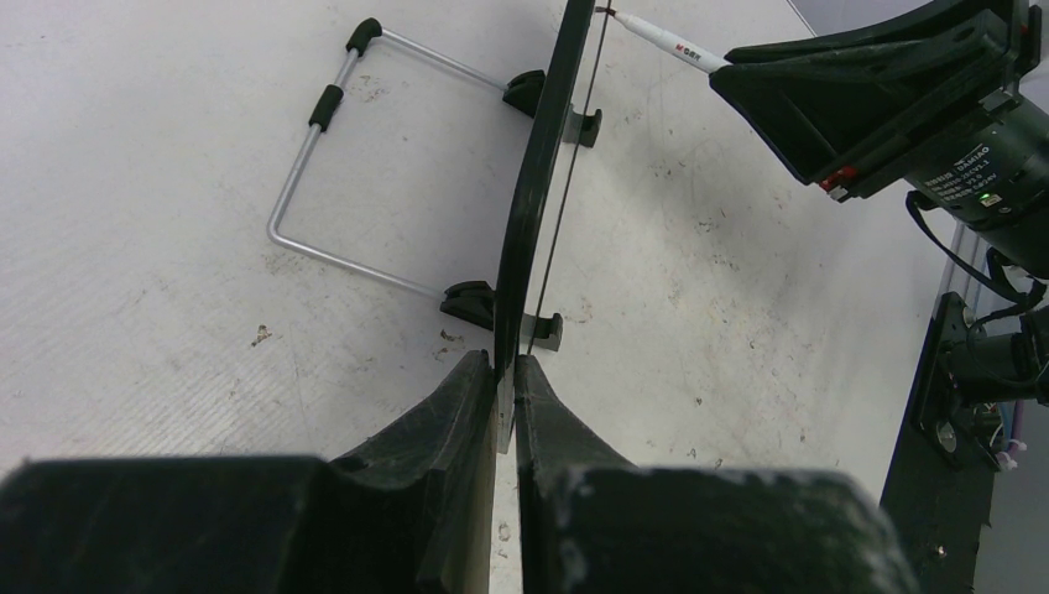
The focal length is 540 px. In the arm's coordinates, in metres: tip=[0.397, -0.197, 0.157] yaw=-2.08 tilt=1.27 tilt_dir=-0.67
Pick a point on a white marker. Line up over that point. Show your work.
White marker: at (661, 37)
Where the gripper would land: (379, 421)
Offset right in the picture ≈ 0.116 m
Offset up in the picture ≈ 0.213 m
Picture right, in the arm's axes = (cos(yaw), sin(yaw)) = (cos(-2.08), sin(-2.08)) = (-0.487, -0.873)
Picture up, in the arm's axes = (-sin(yaw), cos(yaw)) = (0.873, -0.487)
Move = offset right * picture right + offset up * picture up = 0.116 * (-0.487, -0.873) + 0.213 * (0.873, -0.487) = (0.129, -0.205) m
Target = tip + move = (0.397, -0.197) + (0.129, -0.205) = (0.526, -0.402) m
Distance to move = sqrt(0.129^2 + (-0.205)^2) = 0.242 m
Lined up before moving (within 0.02 m)? 0.242 >= 0.02, so no
